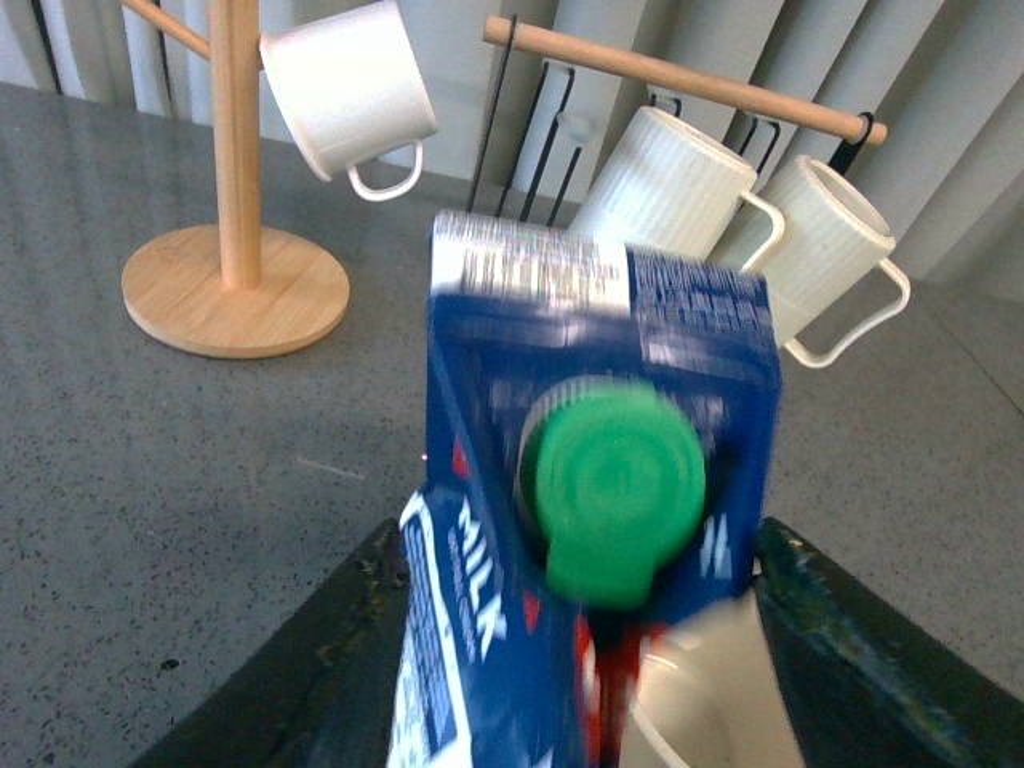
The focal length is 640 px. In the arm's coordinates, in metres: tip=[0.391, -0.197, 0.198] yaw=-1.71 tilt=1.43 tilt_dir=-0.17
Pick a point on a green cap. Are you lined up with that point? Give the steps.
Green cap: pixel (612, 480)
Where the gripper would land if it went straight down: (568, 528)
Offset right in the picture ≈ 0.000 m
Offset up in the picture ≈ -0.003 m
Picture right, in the arm's axes = (cos(yaw), sin(yaw)) = (cos(-1.71), sin(-1.71)) = (-0.139, -0.990)
Picture up, in the arm's axes = (-sin(yaw), cos(yaw)) = (0.990, -0.139)
Move = offset right × picture right + offset up × picture up = 0.000 × (-0.139, -0.990) + (-0.003) × (0.990, -0.139) = (-0.003, 0.000) m
Target = tip + move = (0.391, -0.197) + (-0.003, 0.000) = (0.388, -0.197) m
Distance to move = √((-0.003)² + 0.000²) = 0.003 m
Lined up (within 0.02 m)? 0.003 < 0.02, so yes
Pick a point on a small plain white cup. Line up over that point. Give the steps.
Small plain white cup: pixel (346, 88)
Where the gripper would land if it went straight down: (568, 528)
Offset right in the picture ≈ -0.087 m
Offset up in the picture ≈ 0.255 m
Picture right, in the arm's axes = (cos(yaw), sin(yaw)) = (cos(-1.71), sin(-1.71)) = (-0.139, -0.990)
Picture up, in the arm's axes = (-sin(yaw), cos(yaw)) = (0.990, -0.139)
Move = offset right × picture right + offset up × picture up = -0.087 × (-0.139, -0.990) + 0.255 × (0.990, -0.139) = (0.265, 0.051) m
Target = tip + move = (0.391, -0.197) + (0.265, 0.051) = (0.656, -0.146) m
Distance to move = √(0.265² + 0.051²) = 0.270 m
Lined up before the move (within 0.02 m)? 0.270 ≥ 0.02, so no
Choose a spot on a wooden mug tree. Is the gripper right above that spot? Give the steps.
Wooden mug tree: pixel (239, 239)
Where the gripper would land if it went straight down: (568, 528)
Offset right in the picture ≈ -0.139 m
Offset up in the picture ≈ 0.273 m
Picture right, in the arm's axes = (cos(yaw), sin(yaw)) = (cos(-1.71), sin(-1.71)) = (-0.139, -0.990)
Picture up, in the arm's axes = (-sin(yaw), cos(yaw)) = (0.990, -0.139)
Move = offset right × picture right + offset up × picture up = -0.139 × (-0.139, -0.990) + 0.273 × (0.990, -0.139) = (0.290, 0.100) m
Target = tip + move = (0.391, -0.197) + (0.290, 0.100) = (0.681, -0.097) m
Distance to move = √(0.290² + 0.100²) = 0.307 m
Lined up (within 0.02 m)? 0.307 ≥ 0.02, so no
